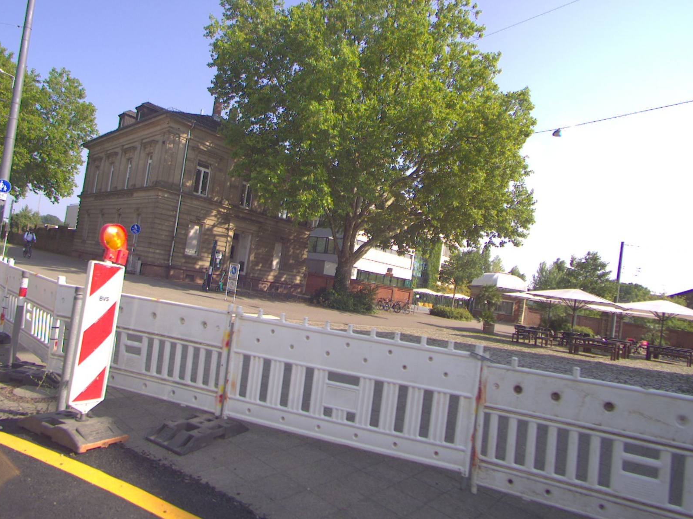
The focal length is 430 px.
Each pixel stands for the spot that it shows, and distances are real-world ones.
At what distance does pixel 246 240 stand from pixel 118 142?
1223 centimetres

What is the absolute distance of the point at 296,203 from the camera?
2082 cm

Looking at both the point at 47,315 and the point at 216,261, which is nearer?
the point at 47,315

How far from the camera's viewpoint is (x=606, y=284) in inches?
1587

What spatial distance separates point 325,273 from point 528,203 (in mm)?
17746

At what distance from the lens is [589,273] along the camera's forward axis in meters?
42.5

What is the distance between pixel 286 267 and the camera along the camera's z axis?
1318 inches

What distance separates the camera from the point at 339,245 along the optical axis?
97.6 feet

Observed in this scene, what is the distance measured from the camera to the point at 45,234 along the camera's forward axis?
4381 cm

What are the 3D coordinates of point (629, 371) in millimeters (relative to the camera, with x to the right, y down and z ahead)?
(9387, 3613, 14708)

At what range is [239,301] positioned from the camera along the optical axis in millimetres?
21499

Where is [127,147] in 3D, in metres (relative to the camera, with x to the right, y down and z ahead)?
(-15.97, -7.86, 30.51)

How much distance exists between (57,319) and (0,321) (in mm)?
2509

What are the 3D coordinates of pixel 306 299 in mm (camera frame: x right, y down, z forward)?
(-2922, 2788, 30906)

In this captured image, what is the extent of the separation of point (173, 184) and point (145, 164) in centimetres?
353

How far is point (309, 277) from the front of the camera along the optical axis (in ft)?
118

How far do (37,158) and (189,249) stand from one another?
27.1 m

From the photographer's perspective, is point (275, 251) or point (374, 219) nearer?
point (374, 219)

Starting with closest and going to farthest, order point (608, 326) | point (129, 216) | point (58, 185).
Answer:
point (129, 216) → point (58, 185) → point (608, 326)

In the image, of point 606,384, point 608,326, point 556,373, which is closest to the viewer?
point 606,384

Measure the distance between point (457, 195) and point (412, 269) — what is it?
45.1 metres

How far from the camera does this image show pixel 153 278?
83.6ft
